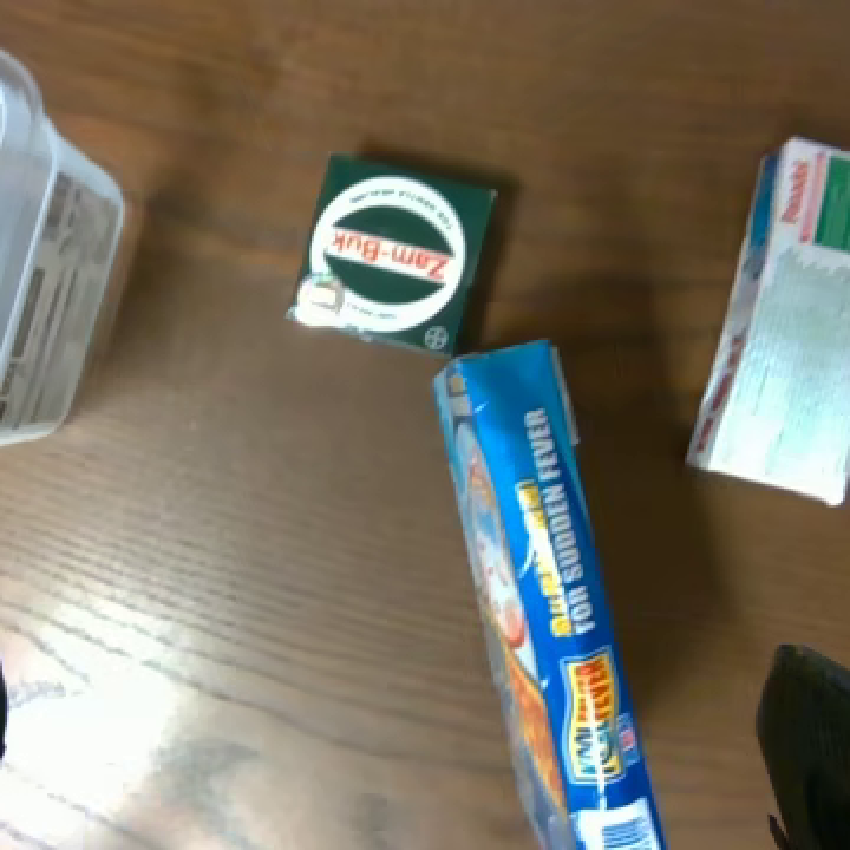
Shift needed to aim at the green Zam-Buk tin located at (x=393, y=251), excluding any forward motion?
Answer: right by 0.3 centimeters, up by 1.2 centimeters
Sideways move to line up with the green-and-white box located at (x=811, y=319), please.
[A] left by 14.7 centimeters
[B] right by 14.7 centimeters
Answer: B
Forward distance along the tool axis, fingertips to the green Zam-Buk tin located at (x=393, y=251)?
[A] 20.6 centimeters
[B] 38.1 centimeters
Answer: A
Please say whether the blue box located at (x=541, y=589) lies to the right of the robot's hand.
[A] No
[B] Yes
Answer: B
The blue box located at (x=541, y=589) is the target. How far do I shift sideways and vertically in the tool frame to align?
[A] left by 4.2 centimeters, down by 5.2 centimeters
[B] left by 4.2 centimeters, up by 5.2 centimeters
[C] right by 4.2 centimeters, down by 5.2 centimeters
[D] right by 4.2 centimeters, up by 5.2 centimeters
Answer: C
